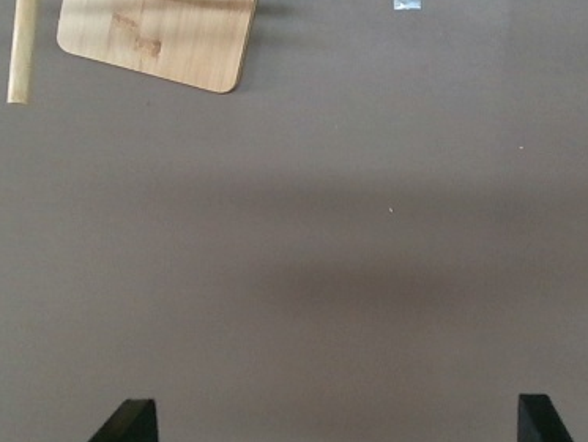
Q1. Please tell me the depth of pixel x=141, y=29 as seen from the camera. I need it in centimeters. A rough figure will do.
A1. 55 cm

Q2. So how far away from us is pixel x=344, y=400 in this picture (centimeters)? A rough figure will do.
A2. 61 cm

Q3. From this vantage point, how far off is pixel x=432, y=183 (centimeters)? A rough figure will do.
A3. 55 cm

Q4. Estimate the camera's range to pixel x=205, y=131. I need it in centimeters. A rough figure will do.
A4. 57 cm

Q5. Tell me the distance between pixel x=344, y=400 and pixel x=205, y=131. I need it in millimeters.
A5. 292 mm

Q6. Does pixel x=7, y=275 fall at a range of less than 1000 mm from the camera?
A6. Yes

